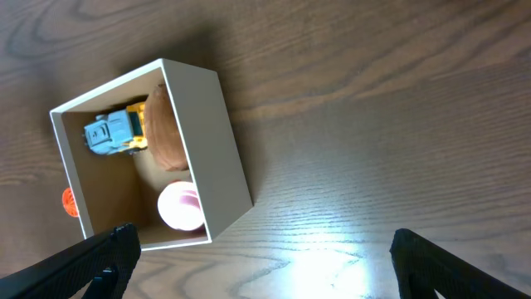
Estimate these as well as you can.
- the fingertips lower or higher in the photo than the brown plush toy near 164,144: Lower
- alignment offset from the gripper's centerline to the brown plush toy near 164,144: Left by 10.8 centimetres, down by 4.6 centimetres
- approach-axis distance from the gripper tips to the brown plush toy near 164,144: 19.4 centimetres
